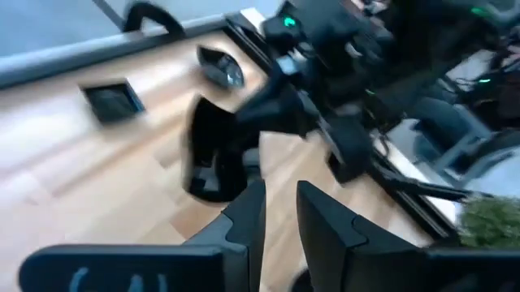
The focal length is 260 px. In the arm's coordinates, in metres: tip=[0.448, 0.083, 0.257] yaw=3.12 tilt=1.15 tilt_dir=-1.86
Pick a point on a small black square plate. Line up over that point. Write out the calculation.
Small black square plate: pixel (112, 98)
Going straight down, the gripper lands: below the image
Error right in the image ≈ -0.121 m
Error up in the image ≈ 0.230 m
Image right, in the arm's axes = (cos(yaw), sin(yaw)) = (cos(3.12), sin(3.12)) = (-1.000, 0.022)
Image up, in the arm's axes = (-sin(yaw), cos(yaw)) = (-0.022, -1.000)
Move = error right × image right + error up × image up = -0.121 × (-1.000, 0.022) + 0.230 × (-0.022, -1.000) = (0.116, -0.233) m
New position = tip + move = (0.448, 0.083) + (0.116, -0.233) = (0.564, -0.150) m
Length of the move = √(0.116² + (-0.233)²) = 0.260 m
Lined up before the move (within 0.02 m)? 0.260 ≥ 0.02, so no
